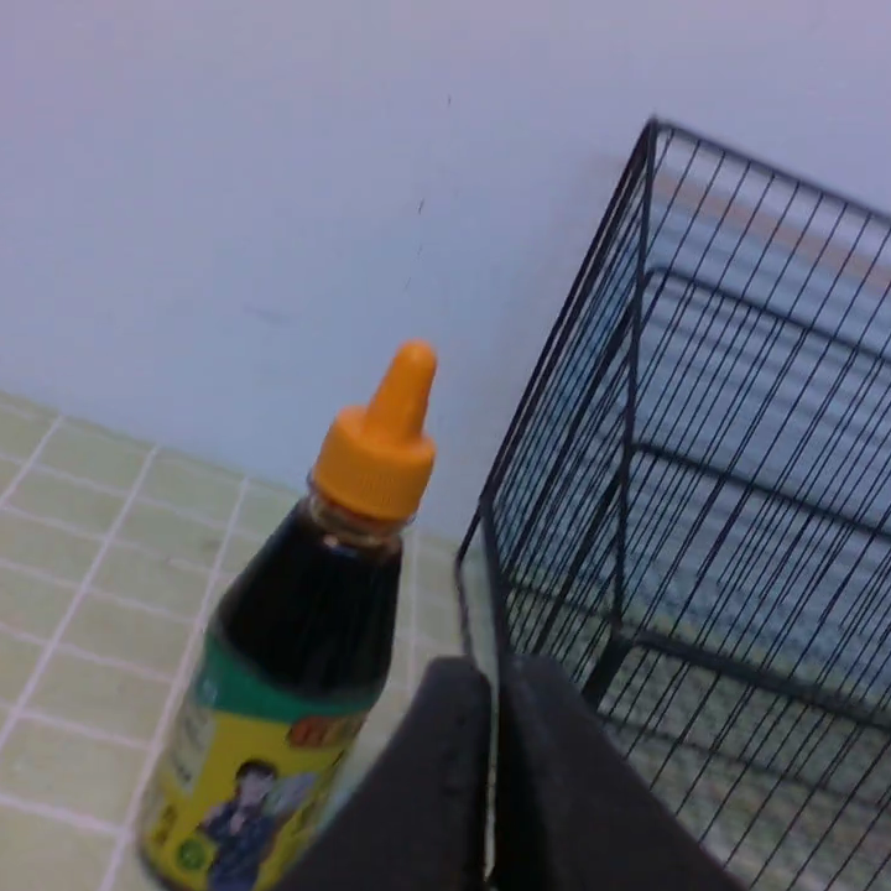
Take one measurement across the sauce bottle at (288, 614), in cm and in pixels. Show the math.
Real size ≈ 5.0 cm
Edge pixels: (226, 591), (391, 652)
Apparent size = √((391 - 226)² + (652 - 591)²) = 176 px
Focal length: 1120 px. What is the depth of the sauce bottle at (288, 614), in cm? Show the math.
Distance from the camera = focal length · real size / apparent size = 1120 · 5.0 / 176 = 31.8 cm
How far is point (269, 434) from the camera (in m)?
0.581
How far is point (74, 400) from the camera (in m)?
0.565
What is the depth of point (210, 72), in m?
0.498
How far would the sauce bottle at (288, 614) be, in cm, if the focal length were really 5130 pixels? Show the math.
Distance from the camera = focal length · real size / apparent size = 5130 · 5.0 / 176 = 145.7 cm
